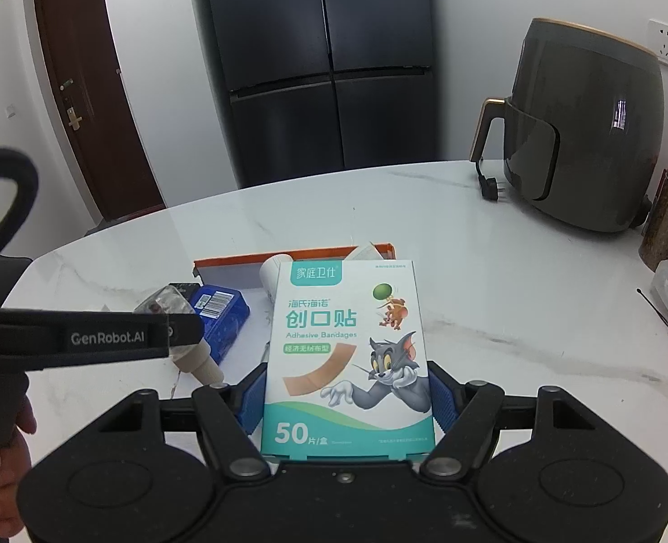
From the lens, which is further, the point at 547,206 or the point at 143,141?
the point at 143,141

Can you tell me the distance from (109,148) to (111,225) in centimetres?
60.4

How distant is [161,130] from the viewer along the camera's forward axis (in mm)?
1141

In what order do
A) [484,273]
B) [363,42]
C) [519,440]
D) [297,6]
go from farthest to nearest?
[363,42] → [297,6] → [484,273] → [519,440]

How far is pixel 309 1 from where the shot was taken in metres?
0.936

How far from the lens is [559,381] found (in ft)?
0.825

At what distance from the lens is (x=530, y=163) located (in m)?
0.407

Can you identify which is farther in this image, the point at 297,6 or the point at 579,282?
the point at 297,6

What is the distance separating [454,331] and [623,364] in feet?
0.645

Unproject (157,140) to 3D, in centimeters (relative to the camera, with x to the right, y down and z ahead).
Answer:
(-71.4, -53.5, 116.5)

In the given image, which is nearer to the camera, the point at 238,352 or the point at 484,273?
the point at 238,352

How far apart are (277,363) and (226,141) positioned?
1.312m

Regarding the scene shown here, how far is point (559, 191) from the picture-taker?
38.1cm

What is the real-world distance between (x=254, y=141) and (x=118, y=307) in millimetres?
1034

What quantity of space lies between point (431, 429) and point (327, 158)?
1.356m

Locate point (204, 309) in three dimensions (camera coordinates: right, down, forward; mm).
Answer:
(-134, 38, 331)

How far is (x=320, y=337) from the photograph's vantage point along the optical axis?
13.3 centimetres

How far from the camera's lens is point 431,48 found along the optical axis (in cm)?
109.3

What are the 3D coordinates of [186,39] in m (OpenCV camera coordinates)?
(-0.541, -0.849, 0.933)

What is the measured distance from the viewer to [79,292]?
458 mm

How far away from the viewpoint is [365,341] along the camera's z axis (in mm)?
131

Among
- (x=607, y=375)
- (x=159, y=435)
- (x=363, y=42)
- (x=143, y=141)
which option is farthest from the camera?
(x=143, y=141)

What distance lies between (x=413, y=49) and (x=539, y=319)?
121.3 centimetres
